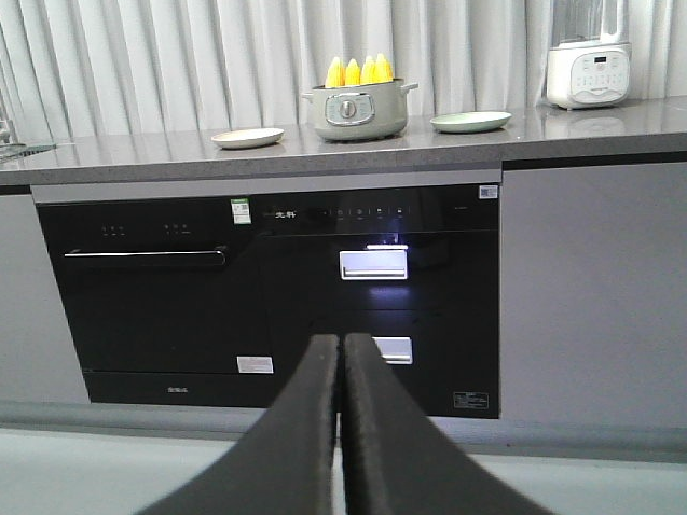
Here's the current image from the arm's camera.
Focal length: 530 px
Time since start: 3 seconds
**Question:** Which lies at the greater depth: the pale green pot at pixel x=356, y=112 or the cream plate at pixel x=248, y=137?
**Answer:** cream plate

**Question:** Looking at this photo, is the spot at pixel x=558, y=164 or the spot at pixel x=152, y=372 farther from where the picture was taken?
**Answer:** spot at pixel x=152, y=372

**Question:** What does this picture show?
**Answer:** It shows a kitchen-style counter with dishes and cookware on top and black appliance fronts underneath.

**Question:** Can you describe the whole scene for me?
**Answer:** A grey countertop runs along the top of the view, with two plates, a pot holding yellow items and a white cooker on it. Below it are black built-in appliance fronts between plain grey panels. A dark gripper shape reaches up from the bottom of the picture.

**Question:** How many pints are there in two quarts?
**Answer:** There are four pints in two quarts.

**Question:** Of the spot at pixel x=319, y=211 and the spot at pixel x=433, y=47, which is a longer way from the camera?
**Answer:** spot at pixel x=433, y=47

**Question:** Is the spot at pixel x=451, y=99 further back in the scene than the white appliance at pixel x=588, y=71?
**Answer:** yep

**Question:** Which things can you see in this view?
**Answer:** Plates, a pot, yellow items, a white cooker, a counter, black appliance fronts

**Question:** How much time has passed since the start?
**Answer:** 3 seconds

